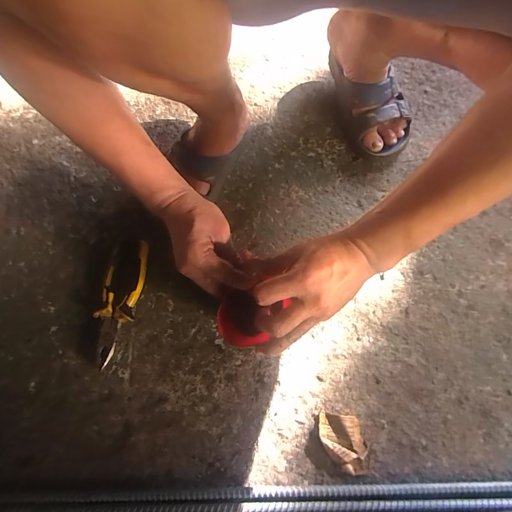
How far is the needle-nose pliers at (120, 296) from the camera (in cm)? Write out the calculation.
Edges: (138, 239), (99, 370)
Actual span parallel to the image plane ≈ 21.3 cm
Apparent span = √((138 - 99)² + (370 - 239)²) = 137 px
Focal length ≈ 310 px
Depth = focal length × actual span / apparent span = 310 × 21.3 / 137 = 48.2 cm
